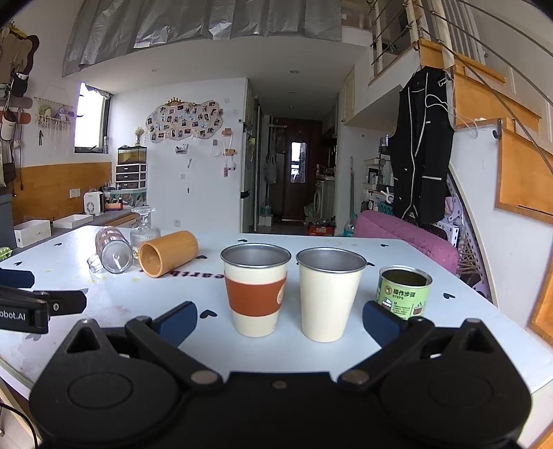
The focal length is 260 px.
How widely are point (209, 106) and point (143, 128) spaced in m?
0.820

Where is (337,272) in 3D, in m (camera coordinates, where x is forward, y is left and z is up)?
(0.259, -0.057, -0.034)

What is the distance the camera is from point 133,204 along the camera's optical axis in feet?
7.822

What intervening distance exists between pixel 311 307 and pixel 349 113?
7.488ft

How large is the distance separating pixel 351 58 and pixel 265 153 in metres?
2.599

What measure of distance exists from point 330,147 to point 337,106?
1.357 metres

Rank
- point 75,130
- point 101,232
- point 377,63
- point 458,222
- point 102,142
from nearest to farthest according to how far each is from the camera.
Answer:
1. point 101,232
2. point 458,222
3. point 377,63
4. point 75,130
5. point 102,142

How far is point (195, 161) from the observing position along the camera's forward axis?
8.343 ft

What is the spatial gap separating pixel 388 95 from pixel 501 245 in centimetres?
114.6

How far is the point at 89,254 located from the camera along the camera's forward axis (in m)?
0.528

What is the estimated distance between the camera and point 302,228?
13.394 feet

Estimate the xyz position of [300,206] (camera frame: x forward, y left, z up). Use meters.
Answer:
(4.629, -0.330, 0.600)

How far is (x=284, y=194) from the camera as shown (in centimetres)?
456.5

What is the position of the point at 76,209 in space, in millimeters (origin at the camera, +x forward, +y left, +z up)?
(1983, 2078, 305)

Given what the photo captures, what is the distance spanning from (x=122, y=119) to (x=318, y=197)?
10.120ft

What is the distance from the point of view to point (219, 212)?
8.831 ft

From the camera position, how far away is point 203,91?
235.0cm

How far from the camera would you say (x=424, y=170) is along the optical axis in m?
0.840

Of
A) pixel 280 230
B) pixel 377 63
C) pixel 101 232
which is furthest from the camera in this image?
pixel 280 230

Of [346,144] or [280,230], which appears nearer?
[346,144]

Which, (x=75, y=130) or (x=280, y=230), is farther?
(x=280, y=230)

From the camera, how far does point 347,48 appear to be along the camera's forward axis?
59.52 inches

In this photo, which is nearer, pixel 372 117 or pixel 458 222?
pixel 458 222
